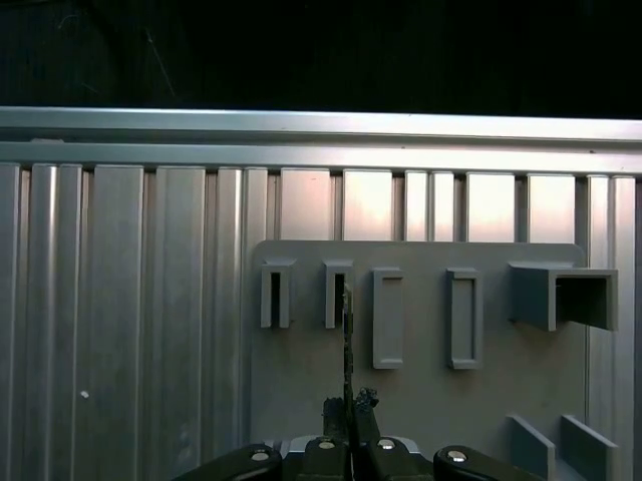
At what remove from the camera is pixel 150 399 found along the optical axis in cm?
24.8

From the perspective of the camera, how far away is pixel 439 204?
0.828ft

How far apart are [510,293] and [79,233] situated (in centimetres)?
27.2

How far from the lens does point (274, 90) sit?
895mm

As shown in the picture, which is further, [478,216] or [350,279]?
[478,216]

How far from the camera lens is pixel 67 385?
247 millimetres

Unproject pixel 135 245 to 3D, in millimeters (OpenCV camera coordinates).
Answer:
(-115, 0, 248)

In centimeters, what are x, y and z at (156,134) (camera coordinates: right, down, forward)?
(-10.3, -7.1, 25.1)

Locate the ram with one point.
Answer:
(347, 330)

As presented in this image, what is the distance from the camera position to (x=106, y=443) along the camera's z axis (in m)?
0.25

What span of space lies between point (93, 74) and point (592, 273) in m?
1.04

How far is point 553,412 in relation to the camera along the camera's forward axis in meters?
0.25

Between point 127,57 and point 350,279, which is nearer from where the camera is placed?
point 350,279

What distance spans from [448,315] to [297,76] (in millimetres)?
787

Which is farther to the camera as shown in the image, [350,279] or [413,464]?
[350,279]

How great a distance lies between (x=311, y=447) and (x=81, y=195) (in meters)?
0.22

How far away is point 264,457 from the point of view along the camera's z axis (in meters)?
0.10

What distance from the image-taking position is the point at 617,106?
92.8cm
